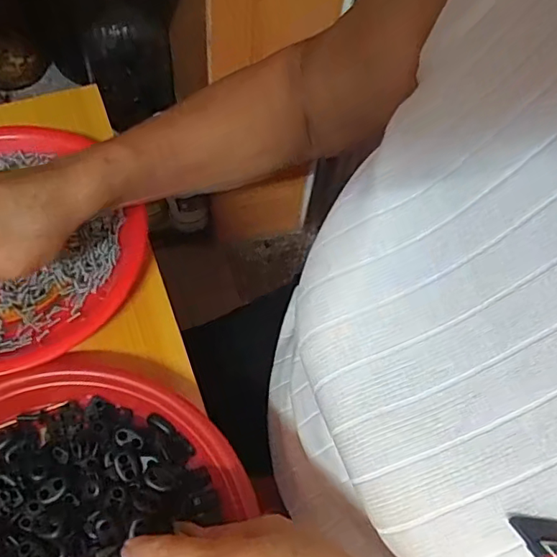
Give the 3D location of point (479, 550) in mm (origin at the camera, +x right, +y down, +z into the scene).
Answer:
(76, 106, 211)

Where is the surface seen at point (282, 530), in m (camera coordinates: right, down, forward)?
(0.001, 0.125, 0.256)

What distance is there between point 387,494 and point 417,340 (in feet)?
0.22

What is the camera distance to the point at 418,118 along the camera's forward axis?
26.0cm

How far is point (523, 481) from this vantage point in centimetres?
20.2

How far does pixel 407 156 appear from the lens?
0.838 ft

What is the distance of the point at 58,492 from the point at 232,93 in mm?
287

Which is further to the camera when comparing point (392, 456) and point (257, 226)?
point (257, 226)

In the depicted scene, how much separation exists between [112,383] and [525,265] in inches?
9.93

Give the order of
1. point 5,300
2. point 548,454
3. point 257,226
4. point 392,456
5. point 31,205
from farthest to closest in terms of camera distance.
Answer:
point 257,226, point 5,300, point 31,205, point 392,456, point 548,454

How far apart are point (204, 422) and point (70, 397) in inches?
3.82

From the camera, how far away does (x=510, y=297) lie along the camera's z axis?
0.682 feet

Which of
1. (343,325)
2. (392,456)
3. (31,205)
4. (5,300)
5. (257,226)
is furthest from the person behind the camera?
(257,226)

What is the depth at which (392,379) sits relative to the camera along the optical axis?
9.43 inches

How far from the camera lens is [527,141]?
0.20m

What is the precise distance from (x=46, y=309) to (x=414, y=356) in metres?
0.28

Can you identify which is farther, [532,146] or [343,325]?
[343,325]

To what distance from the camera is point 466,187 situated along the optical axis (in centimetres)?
22.4

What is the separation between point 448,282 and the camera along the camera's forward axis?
229 mm

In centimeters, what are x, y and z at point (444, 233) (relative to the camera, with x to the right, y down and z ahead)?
(6.5, -1.7, 23.2)

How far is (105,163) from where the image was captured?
1.052ft

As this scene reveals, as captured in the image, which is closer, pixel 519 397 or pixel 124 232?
pixel 519 397

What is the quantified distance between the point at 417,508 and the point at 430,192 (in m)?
0.13
